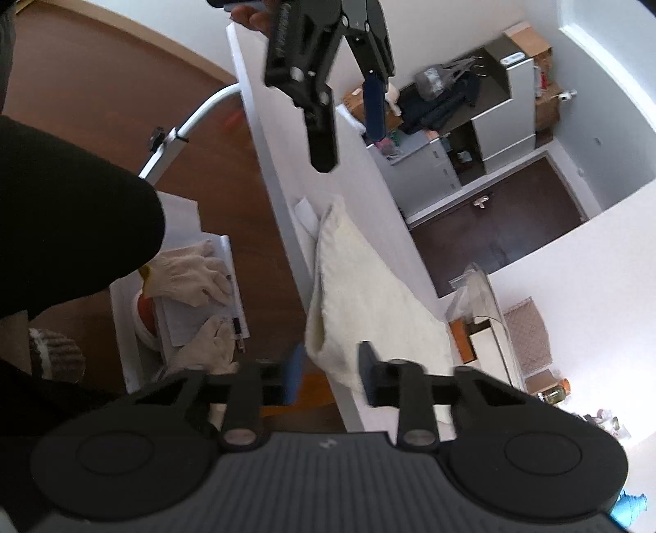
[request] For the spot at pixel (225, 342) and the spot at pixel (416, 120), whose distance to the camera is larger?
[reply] The spot at pixel (416, 120)
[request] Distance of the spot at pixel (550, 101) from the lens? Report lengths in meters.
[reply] Approx. 1.95 m
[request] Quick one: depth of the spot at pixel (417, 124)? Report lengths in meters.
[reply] Approx. 2.23 m
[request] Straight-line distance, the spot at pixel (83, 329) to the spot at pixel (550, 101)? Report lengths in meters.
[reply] Approx. 3.54 m
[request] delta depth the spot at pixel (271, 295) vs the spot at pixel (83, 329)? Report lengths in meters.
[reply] Approx. 0.70 m
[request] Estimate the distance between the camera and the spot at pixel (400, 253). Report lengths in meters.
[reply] Approx. 0.42 m
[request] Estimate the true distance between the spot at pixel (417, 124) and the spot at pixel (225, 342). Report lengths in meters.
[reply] Approx. 2.43 m
